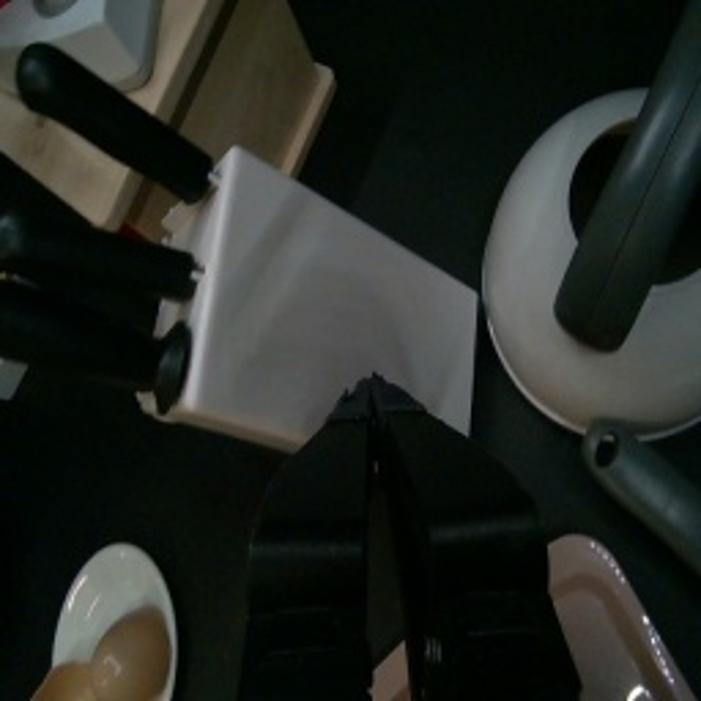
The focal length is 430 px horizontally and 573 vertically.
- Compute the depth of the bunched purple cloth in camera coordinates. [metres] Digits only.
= not in frame
- dist the point at x=329, y=61 to the point at x=338, y=173? [metres] Digits only.
= 0.084
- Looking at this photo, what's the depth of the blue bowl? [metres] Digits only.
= not visible
- The point at x=669, y=633 and the small white dish: which of them is farther from the lens?
= small white dish
- What's the distance from my viewpoint to the point at x=680, y=450? [metres] Digits only.
= 0.195
